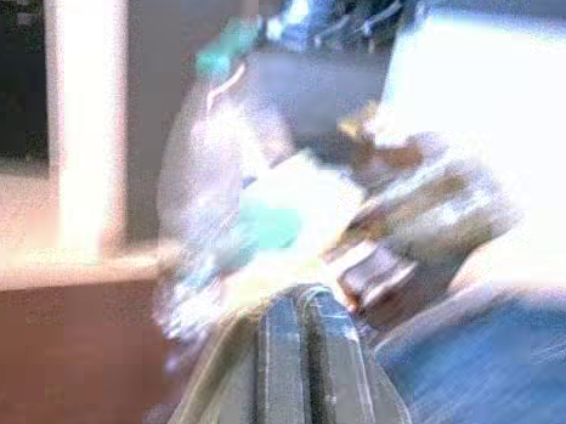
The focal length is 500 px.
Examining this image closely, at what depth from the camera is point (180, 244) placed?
1.623 feet

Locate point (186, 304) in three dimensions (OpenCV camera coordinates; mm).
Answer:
(-101, 97, 510)

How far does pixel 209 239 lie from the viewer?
494 millimetres

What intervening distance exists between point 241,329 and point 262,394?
0.024 meters

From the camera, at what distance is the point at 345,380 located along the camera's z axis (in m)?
0.076

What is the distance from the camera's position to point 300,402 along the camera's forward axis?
0.074 metres

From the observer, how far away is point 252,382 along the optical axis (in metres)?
0.077

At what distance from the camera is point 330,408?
0.234 feet

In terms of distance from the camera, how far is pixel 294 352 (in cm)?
8.3

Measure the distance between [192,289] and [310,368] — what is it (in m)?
0.437

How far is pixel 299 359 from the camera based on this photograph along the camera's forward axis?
0.082m

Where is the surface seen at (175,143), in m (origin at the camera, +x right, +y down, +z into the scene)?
(-0.103, -0.065, 0.474)

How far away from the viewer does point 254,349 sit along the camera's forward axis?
0.083 meters

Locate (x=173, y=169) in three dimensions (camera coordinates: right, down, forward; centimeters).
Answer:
(-10.7, -4.1, 48.0)
